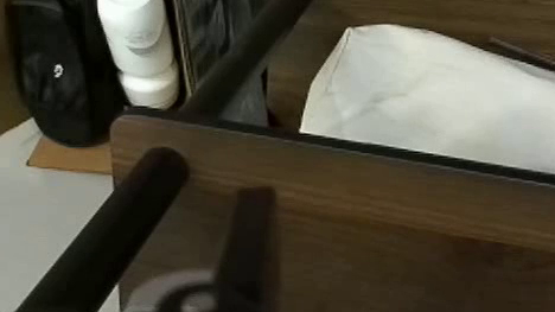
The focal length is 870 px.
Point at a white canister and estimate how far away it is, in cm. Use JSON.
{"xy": [132, 12], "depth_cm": 99.8}
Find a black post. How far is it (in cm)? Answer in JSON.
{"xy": [80, 282], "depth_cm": 40.0}
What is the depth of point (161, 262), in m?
0.533
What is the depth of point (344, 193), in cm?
48.3
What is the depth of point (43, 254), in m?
1.053
